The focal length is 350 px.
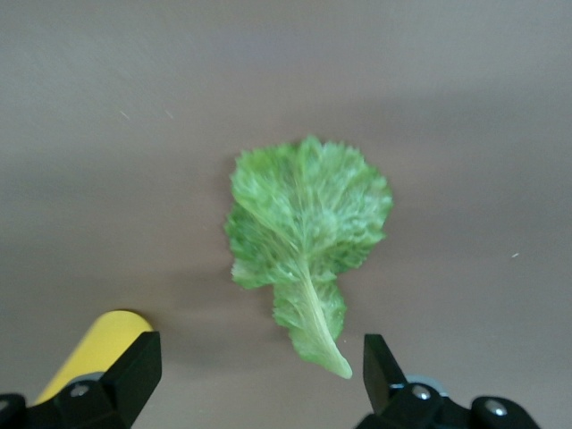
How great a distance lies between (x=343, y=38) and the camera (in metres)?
0.211

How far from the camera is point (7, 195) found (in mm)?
236

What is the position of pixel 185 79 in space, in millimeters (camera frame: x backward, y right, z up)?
(-216, -64, 86)

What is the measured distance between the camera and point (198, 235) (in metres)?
0.253

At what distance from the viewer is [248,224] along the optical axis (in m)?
0.250

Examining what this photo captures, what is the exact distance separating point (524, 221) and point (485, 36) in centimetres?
13.8

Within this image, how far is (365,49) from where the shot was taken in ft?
0.702

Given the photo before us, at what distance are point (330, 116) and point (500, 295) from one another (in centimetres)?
20.6

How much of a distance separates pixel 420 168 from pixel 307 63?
0.105 metres

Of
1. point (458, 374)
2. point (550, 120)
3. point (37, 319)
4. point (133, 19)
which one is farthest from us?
point (458, 374)

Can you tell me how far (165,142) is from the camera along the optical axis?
0.751ft

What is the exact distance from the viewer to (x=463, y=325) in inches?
11.56

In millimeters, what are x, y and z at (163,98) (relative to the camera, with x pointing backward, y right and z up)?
(-219, -80, 75)

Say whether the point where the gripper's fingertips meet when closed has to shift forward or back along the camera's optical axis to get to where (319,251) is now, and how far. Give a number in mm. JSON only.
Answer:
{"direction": "forward", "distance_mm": 76}

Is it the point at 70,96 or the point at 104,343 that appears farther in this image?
the point at 104,343

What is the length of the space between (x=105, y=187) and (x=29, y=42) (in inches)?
3.71

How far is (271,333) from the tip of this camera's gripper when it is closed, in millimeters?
130

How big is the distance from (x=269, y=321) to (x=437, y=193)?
0.164 meters

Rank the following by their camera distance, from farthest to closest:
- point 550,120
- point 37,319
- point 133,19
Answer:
1. point 37,319
2. point 550,120
3. point 133,19

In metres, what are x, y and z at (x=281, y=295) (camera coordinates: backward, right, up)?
(-0.252, -0.004, -0.058)

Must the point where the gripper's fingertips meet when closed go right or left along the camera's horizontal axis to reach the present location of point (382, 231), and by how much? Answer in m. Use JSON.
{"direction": "right", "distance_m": 0.081}

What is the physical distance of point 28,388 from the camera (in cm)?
29.7

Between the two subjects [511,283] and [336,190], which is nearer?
[336,190]

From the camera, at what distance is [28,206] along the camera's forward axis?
0.240 m

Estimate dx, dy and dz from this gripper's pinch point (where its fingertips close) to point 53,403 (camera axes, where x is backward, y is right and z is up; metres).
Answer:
(0.063, -0.058, 0.005)

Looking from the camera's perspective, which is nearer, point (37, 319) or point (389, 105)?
point (389, 105)

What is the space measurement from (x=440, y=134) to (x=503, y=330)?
0.187 metres
